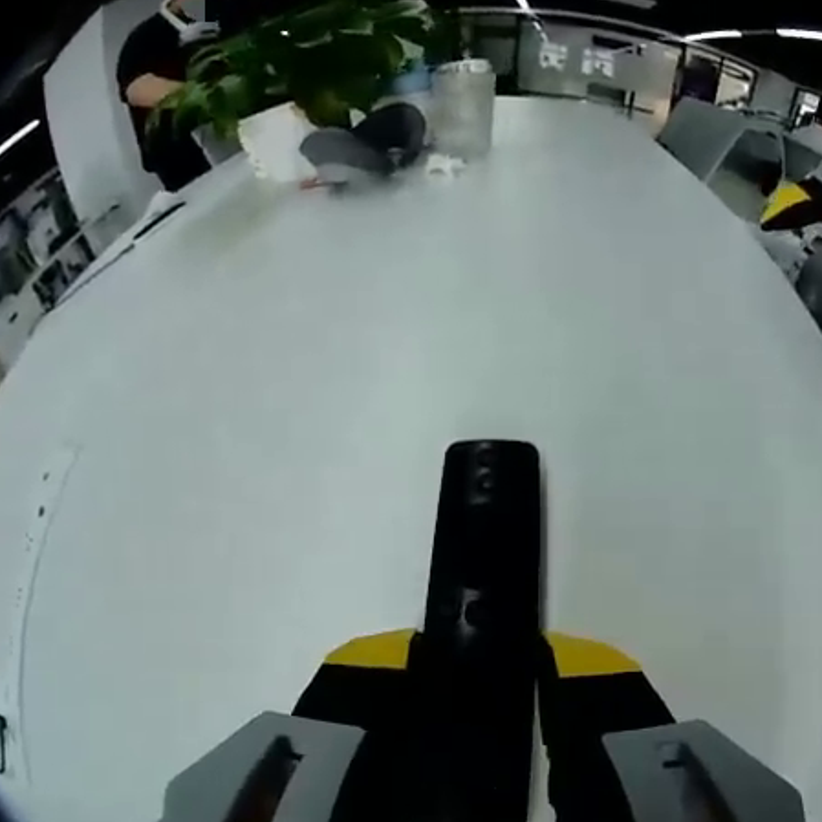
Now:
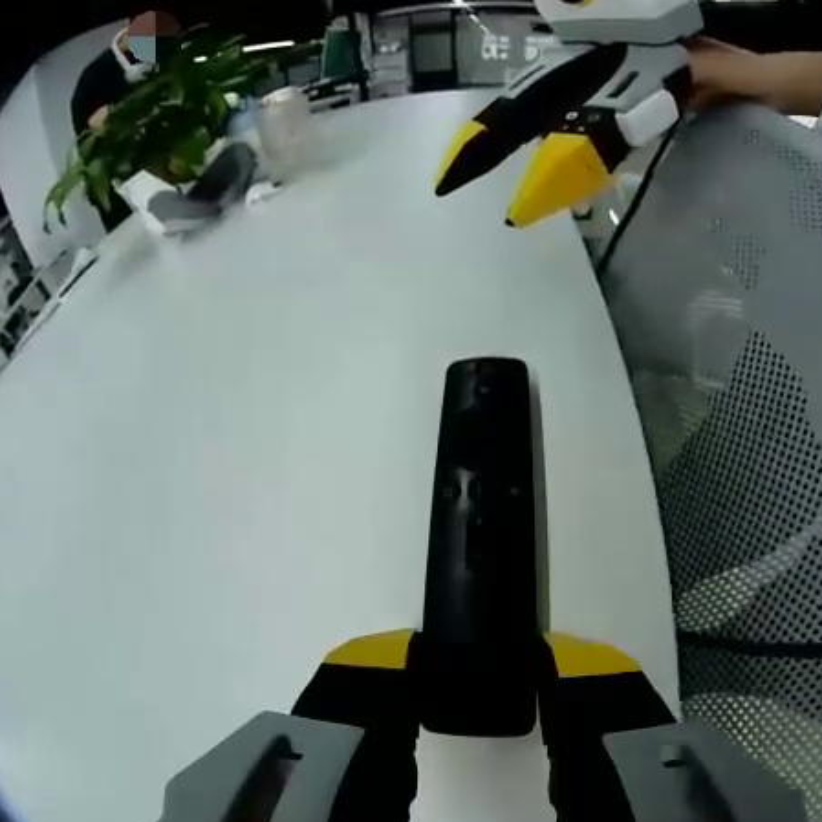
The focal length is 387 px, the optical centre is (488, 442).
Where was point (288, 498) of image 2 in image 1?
[731, 537]
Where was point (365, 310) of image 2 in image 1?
[704, 344]
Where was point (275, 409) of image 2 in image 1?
[676, 437]
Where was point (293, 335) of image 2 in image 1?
[645, 352]
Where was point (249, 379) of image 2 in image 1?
[619, 394]
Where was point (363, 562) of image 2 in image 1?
[799, 589]
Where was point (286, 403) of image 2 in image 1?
[685, 433]
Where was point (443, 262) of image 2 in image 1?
[738, 310]
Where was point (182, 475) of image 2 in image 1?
[567, 507]
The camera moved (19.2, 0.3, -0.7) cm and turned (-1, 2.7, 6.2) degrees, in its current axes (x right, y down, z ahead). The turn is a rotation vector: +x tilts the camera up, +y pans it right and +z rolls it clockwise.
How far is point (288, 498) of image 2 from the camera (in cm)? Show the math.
Match in image 1: (731, 537)
Lens distortion: too large to triangulate
Depth by eye ≈ 15.4 cm
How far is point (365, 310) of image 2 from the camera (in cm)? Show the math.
Match in image 1: (704, 344)
Lens distortion: too large to triangulate
Depth by eye ≈ 21.9 cm
